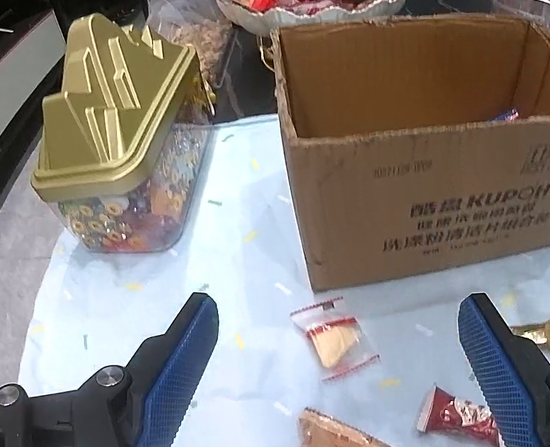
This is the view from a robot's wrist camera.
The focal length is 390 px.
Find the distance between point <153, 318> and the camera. About 31.2 cm from the camera.
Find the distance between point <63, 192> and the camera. About 29.2 cm from the camera.
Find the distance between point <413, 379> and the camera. About 24.6 cm from the camera.
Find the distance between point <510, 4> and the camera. About 33.5 cm from the camera.
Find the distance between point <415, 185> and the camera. About 20.9 cm from the camera.
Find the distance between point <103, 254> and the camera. About 36.3 cm from the camera.
